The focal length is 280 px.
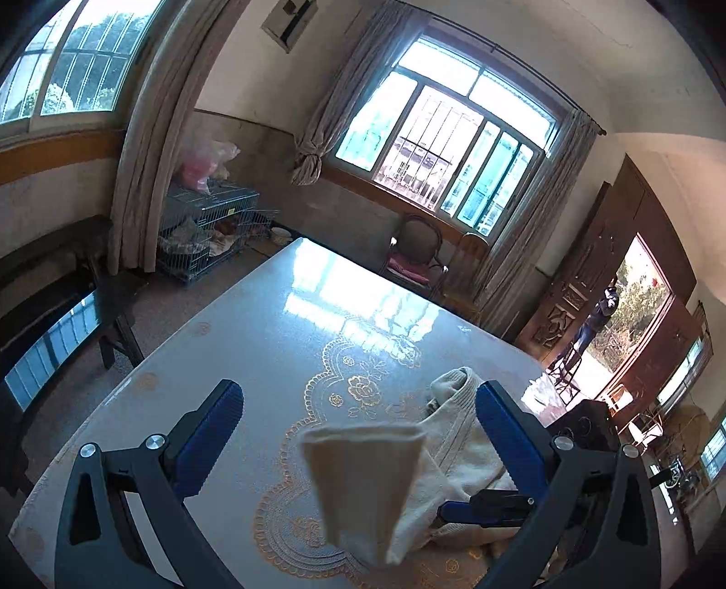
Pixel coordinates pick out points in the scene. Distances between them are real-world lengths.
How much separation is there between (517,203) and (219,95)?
2618 millimetres

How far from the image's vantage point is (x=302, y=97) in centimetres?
192.6

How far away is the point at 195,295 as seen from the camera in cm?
144.2

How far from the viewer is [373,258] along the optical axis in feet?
8.377

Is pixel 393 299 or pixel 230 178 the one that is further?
pixel 230 178

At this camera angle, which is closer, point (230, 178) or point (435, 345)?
point (435, 345)

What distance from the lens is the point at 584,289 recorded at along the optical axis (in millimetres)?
2241

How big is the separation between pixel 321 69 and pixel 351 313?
240.6 centimetres

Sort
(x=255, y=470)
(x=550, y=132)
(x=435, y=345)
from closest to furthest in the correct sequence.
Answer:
(x=255, y=470) → (x=435, y=345) → (x=550, y=132)

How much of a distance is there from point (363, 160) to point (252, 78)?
1.269 meters

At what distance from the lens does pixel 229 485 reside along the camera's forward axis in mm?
181

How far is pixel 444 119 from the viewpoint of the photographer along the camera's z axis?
2.150 metres

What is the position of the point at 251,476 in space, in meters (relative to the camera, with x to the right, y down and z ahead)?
(-0.101, 0.165, 0.200)

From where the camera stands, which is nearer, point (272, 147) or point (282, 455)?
point (282, 455)

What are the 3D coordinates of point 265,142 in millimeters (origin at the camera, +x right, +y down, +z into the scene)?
(-859, -1369, 2121)

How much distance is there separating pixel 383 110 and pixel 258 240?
164.1 cm

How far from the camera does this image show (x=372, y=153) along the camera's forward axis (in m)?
2.354

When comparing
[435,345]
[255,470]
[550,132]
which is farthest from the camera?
[550,132]

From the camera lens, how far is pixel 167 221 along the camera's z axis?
55.42 inches

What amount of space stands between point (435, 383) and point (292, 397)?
9.45 inches

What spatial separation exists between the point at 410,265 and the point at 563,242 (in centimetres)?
163.8

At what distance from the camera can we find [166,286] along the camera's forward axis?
53.60 inches

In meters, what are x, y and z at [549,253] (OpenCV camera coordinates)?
(1.855, -0.425, 2.305)
